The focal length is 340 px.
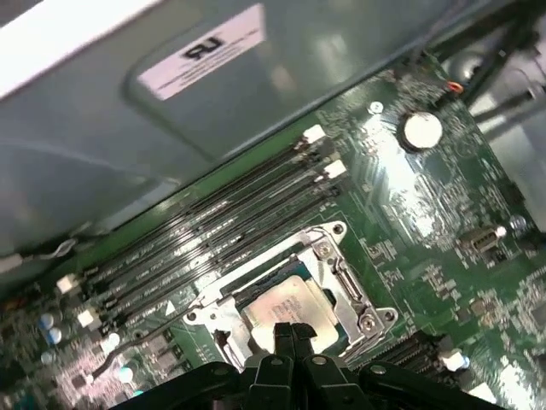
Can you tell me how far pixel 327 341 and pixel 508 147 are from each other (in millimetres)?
156

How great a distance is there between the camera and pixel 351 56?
14.3 cm

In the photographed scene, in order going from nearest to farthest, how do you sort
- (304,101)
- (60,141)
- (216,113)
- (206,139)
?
(60,141) < (216,113) < (206,139) < (304,101)

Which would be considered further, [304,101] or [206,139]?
[304,101]

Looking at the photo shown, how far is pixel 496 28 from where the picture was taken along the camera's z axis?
20.0 centimetres

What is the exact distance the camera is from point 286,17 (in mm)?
81

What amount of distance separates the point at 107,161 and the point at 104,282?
105 mm

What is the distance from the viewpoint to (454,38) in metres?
0.20

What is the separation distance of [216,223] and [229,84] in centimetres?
9.9

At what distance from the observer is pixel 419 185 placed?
0.19 meters

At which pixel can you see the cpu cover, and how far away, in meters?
(339, 275), 0.182 meters

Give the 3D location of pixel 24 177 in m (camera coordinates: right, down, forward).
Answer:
(-0.064, -0.008, 0.086)

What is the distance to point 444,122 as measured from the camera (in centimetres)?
18.6

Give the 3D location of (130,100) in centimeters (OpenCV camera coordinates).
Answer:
(-3.3, -2.5, 7.8)

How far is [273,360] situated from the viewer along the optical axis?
0.11m

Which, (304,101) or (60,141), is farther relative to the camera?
(304,101)

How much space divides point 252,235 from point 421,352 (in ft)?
0.36

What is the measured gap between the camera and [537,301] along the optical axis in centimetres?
18.6
